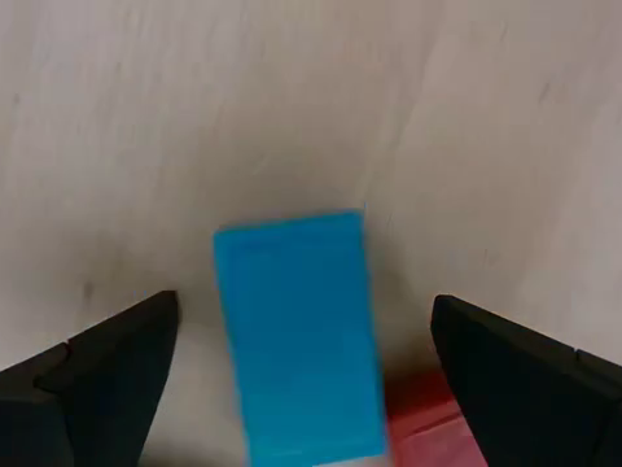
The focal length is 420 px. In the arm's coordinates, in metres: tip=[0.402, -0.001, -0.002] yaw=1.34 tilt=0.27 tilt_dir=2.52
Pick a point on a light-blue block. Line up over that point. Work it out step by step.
Light-blue block: pixel (298, 339)
Spot straight below the gripper: (302, 310)
Error right in the image ≈ -0.002 m
Error up in the image ≈ -0.004 m
Image right, in the arm's axes = (cos(yaw), sin(yaw)) = (cos(1.34), sin(1.34)) = (0.229, 0.973)
Image up, in the arm's axes = (-sin(yaw), cos(yaw)) = (-0.973, 0.229)
Move = error right × image right + error up × image up = -0.002 × (0.229, 0.973) + (-0.004) × (-0.973, 0.229) = (0.003, -0.003) m
Goal = tip + move = (0.402, -0.001) + (0.003, -0.003) = (0.405, -0.004) m
Length of the move = √(0.003² + (-0.003)²) = 0.004 m
Lined up before moving (within 0.02 m)? 0.004 < 0.02, so yes
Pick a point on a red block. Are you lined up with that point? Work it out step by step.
Red block: pixel (430, 414)
Spot straight below the gripper: (302, 310)
Error right in the image ≈ 0.033 m
Error up in the image ≈ -0.026 m
Image right, in the arm's axes = (cos(yaw), sin(yaw)) = (cos(1.34), sin(1.34)) = (0.229, 0.973)
Image up, in the arm's axes = (-sin(yaw), cos(yaw)) = (-0.973, 0.229)
Move = error right × image right + error up × image up = 0.033 × (0.229, 0.973) + (-0.026) × (-0.973, 0.229) = (0.033, 0.026) m
Goal = tip + move = (0.402, -0.001) + (0.033, 0.026) = (0.435, 0.025) m
Length of the move = √(0.033² + 0.026²) = 0.042 m
Lined up (within 0.02 m)? 0.042 ≥ 0.02, so no
